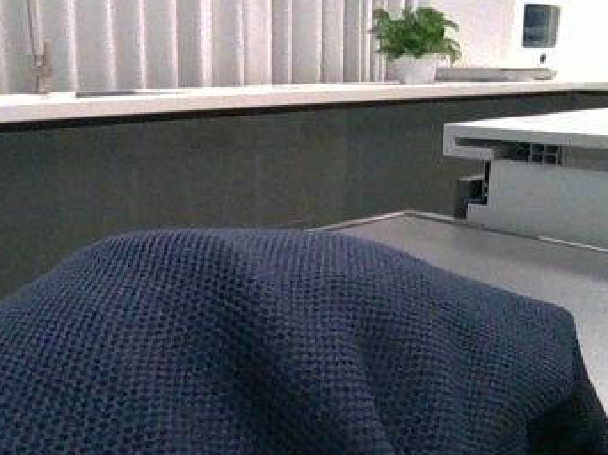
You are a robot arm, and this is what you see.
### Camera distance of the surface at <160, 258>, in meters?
Somewhere near 0.080 meters.

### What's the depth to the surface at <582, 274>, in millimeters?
720 millimeters, roughly.

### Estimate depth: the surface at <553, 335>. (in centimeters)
About 10.1 centimeters.

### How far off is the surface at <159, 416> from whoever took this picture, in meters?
About 0.065 meters.

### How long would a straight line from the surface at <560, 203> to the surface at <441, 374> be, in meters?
I'd say 0.836 meters.

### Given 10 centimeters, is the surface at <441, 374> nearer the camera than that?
Yes.

